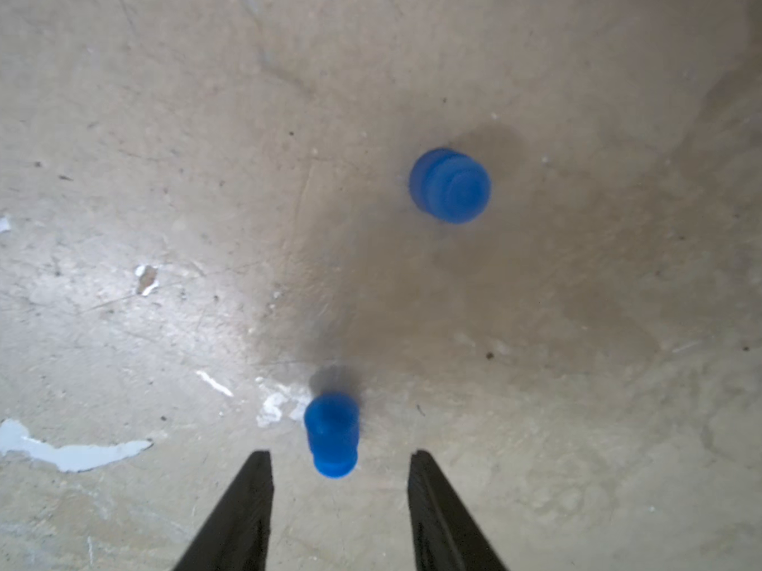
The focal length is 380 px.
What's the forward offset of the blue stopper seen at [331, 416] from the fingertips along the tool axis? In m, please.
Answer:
0.019m
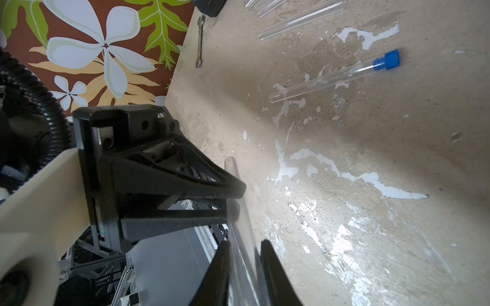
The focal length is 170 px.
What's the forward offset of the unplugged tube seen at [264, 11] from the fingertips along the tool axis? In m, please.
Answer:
0.341m
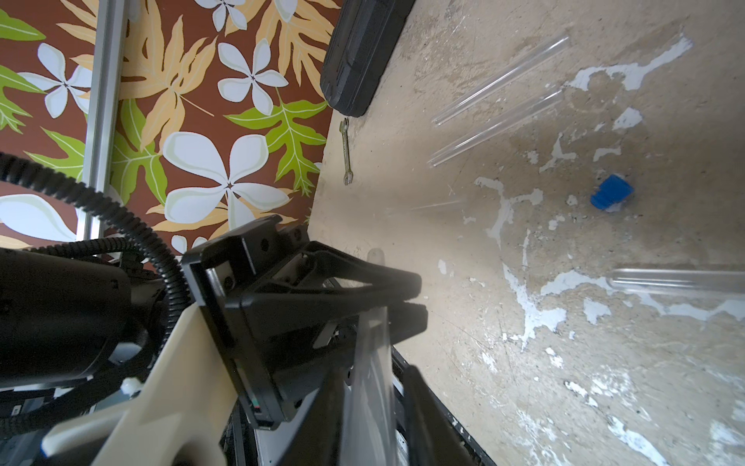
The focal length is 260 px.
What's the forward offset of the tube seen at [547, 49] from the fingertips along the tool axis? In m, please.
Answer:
0.218m
